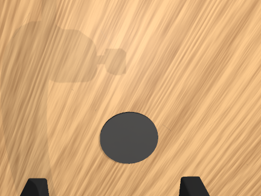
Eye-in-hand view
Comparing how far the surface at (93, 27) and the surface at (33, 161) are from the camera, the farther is the surface at (33, 161).
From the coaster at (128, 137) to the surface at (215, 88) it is 14.6 centimeters.
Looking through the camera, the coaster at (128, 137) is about 35.3 centimeters away.
